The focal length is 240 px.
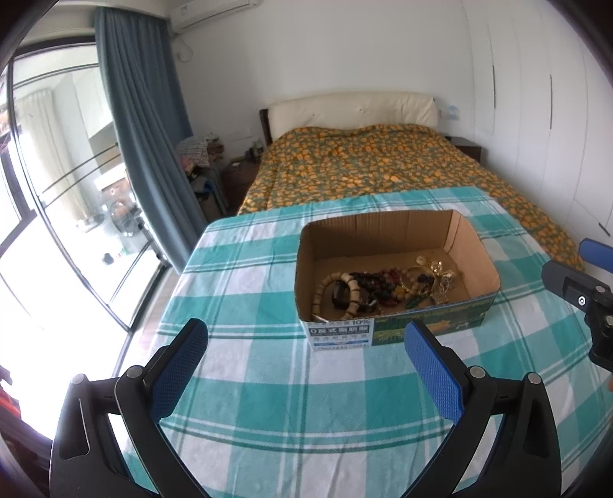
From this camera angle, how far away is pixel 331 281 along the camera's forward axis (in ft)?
1.20

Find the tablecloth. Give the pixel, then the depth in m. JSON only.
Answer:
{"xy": [245, 276], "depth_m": 0.475}

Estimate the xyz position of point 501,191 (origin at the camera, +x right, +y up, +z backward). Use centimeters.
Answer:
(120.3, 38.4, -104.0)

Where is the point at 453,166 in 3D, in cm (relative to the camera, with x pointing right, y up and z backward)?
(108.9, 64.3, -139.6)

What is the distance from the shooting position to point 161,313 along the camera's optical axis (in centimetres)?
147.3

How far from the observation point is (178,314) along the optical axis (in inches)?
16.54

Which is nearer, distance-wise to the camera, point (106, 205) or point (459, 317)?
point (459, 317)

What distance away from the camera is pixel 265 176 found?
170.7cm

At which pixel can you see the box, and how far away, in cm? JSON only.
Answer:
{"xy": [475, 249], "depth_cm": 31.7}

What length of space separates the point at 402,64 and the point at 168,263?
9.513 ft

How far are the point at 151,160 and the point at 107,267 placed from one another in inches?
63.78

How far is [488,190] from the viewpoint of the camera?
107.6 cm

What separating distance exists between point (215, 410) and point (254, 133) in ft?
7.92

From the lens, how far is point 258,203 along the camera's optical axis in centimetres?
135.6

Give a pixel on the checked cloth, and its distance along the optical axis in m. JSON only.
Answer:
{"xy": [268, 383], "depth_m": 0.295}

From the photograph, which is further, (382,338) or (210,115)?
(210,115)

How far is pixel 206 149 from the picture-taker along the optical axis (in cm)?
193.4

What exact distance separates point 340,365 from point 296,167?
1655 millimetres

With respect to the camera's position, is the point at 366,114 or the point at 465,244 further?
the point at 366,114

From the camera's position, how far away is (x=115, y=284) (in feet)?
4.40
